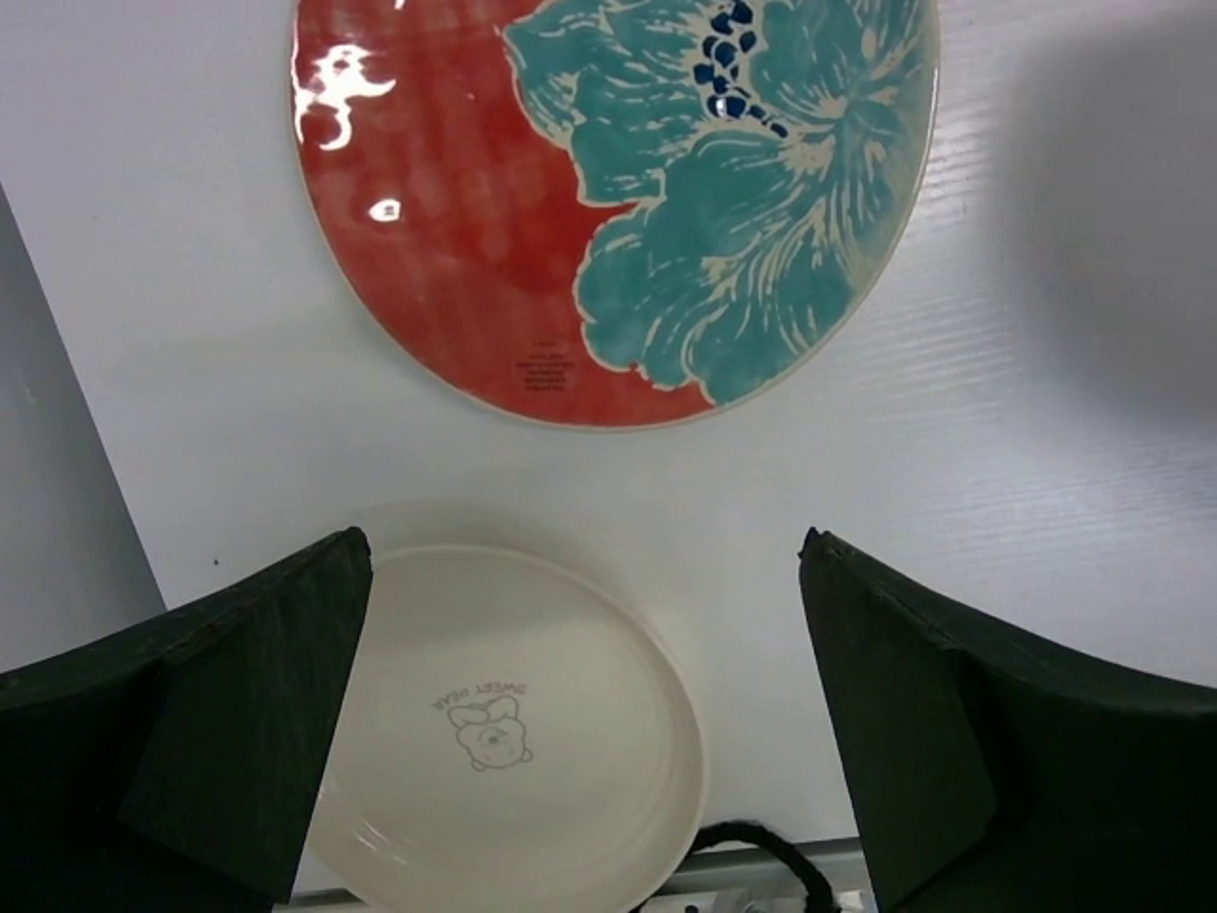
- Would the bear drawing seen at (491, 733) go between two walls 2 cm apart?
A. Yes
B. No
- B
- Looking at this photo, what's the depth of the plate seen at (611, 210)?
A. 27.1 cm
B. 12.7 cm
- A
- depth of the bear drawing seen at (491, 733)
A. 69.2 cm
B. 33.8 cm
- B
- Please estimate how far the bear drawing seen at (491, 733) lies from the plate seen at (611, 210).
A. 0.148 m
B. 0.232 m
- B
